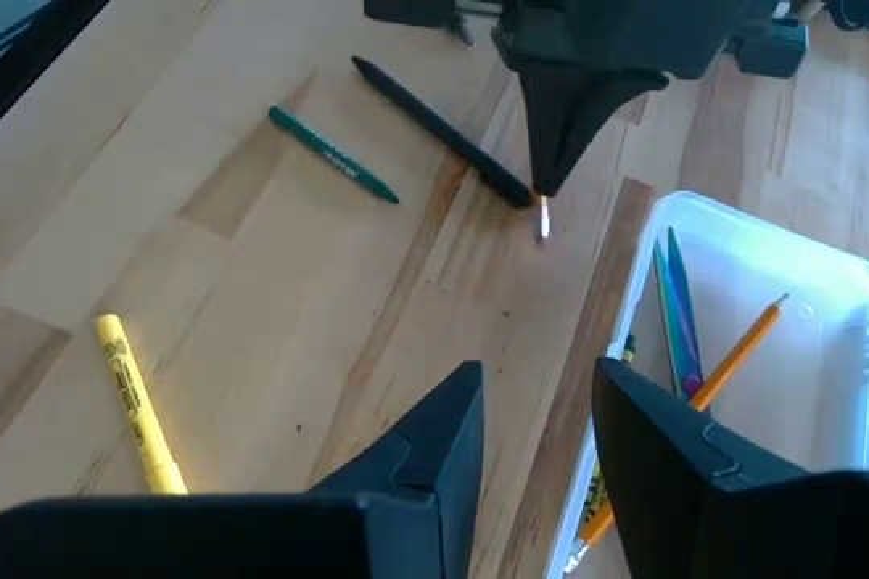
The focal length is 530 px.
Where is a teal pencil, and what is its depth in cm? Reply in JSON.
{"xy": [280, 118], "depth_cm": 28.9}
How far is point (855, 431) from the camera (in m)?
0.276
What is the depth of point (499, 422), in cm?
25.7
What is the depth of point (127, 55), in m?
0.291
